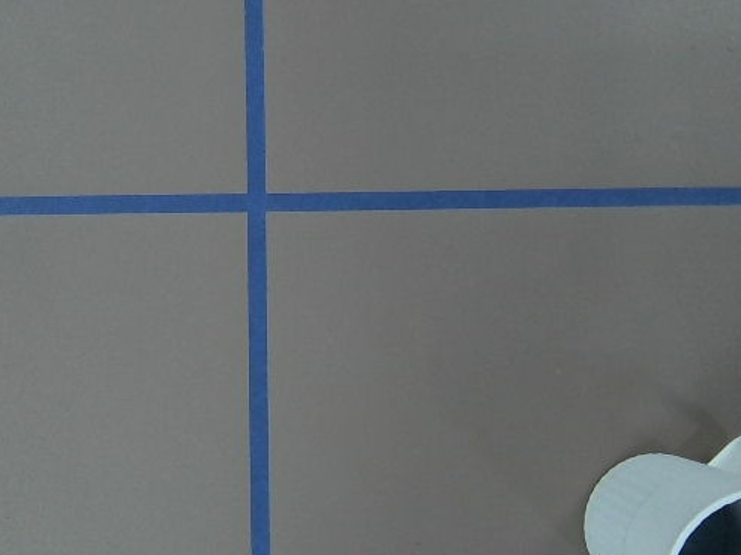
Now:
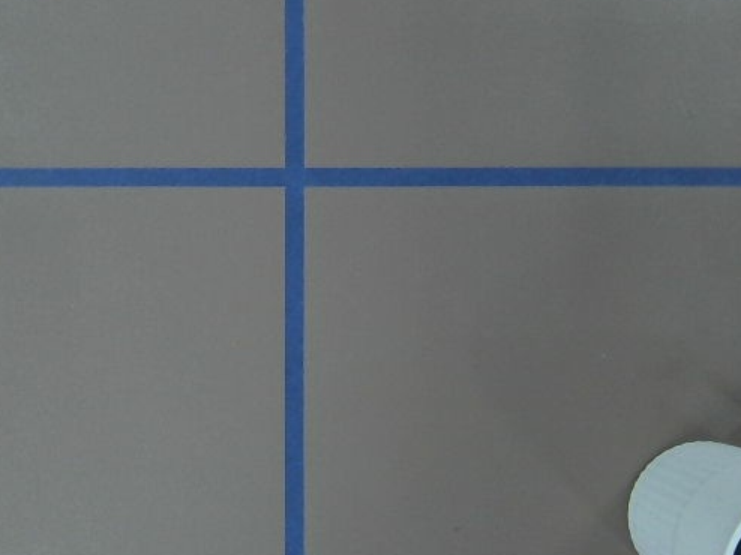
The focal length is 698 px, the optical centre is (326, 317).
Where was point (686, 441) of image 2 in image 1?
[638, 454]
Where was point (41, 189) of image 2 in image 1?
[8, 217]
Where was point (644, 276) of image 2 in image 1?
[595, 294]
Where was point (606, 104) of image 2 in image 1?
[556, 129]
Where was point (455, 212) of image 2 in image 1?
[412, 234]
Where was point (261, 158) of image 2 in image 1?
[224, 184]
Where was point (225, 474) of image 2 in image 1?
[192, 494]
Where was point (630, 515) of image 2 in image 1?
[586, 527]
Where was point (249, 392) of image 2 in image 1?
[215, 412]
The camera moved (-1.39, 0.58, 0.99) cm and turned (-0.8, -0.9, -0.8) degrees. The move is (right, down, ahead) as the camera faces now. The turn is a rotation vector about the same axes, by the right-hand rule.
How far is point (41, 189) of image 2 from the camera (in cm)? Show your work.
Same point in image 1: (8, 217)
Lens distortion: small
Without the rotation = (8, 217) rotated by (0.8, 0.9, 0.8) degrees = (22, 203)
Disparity in x = 22 - 41 = -19 px
Pixels from centre = 22 - 326 = -304 px
Depth = (focal length · move right - pixels from centre · move ahead) / disparity = (698 · (-1.39) - (-304) · 0.99) / (-19) = (-970.22 - (-300.96)) / (-19) = -669.26 / (-19) = 35.2 cm
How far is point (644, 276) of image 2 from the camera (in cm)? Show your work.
Same point in image 1: (595, 294)
Lens distortion: small
Without the rotation = (595, 294) rotated by (0.8, 0.9, 0.8) degrees = (608, 288)
Disparity in x = 608 - 644 = -36 px
Pixels from centre = 608 - 326 = 282 px
Depth = (focal length · move right - pixels from centre · move ahead) / disparity = (698 · (-1.39) - 282 · 0.99) / (-36) = (-970.22 - 279.18) / (-36) = -1249.4 / (-36) = 34.7 cm
